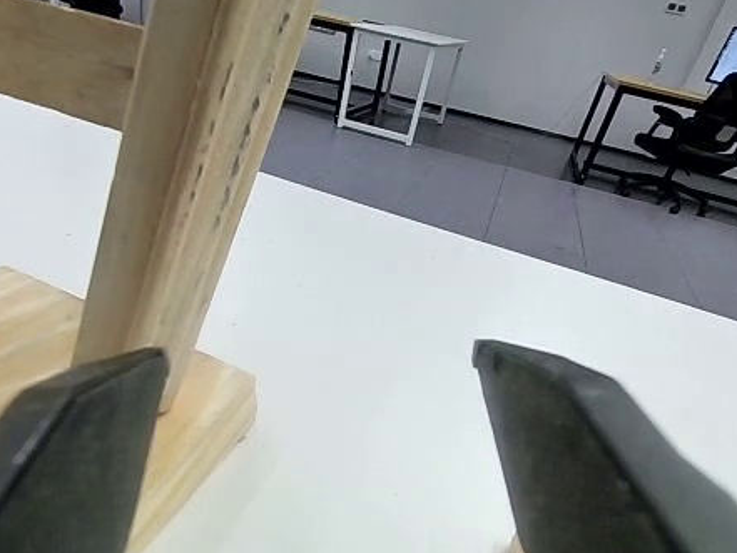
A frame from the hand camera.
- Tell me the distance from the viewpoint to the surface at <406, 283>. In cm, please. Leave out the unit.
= 37.2
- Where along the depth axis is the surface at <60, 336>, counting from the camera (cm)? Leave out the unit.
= 21.7
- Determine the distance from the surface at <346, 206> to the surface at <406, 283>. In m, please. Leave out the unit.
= 0.128
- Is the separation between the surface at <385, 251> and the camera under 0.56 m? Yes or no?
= Yes.
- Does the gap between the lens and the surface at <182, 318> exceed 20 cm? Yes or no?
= No.
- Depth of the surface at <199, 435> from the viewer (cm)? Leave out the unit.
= 18.1
